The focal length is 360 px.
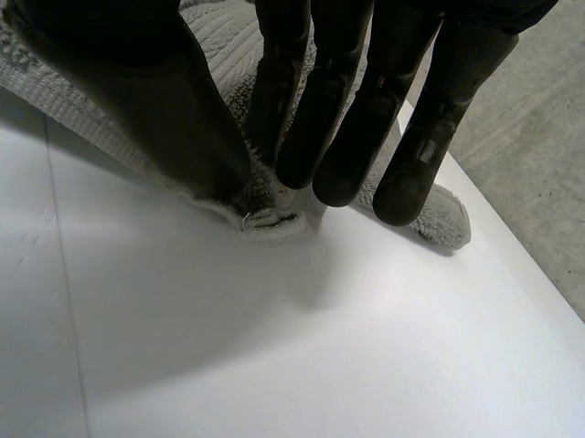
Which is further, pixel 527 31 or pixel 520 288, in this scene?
pixel 527 31

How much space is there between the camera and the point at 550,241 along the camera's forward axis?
466 mm

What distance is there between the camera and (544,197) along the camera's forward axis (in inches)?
18.63

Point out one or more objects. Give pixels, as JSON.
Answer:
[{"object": "table", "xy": [275, 347]}]

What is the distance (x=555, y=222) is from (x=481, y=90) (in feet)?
0.707

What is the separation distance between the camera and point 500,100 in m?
0.515

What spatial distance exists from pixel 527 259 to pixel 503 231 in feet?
0.145

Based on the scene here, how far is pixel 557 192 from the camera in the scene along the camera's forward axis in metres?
0.464

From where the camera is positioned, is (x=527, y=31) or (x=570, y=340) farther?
(x=527, y=31)

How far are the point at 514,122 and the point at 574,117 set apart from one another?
2.64 inches

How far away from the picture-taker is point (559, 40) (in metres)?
0.469

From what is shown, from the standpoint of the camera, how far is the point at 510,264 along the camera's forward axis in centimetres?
38.2

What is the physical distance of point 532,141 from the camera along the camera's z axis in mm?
485

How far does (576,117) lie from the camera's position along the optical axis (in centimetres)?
45.3

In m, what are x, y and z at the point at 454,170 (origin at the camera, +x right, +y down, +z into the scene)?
(0.234, -0.065, 0.507)

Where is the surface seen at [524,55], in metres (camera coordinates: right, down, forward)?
(0.327, -0.224, 0.496)

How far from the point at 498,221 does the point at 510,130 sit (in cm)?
13.4
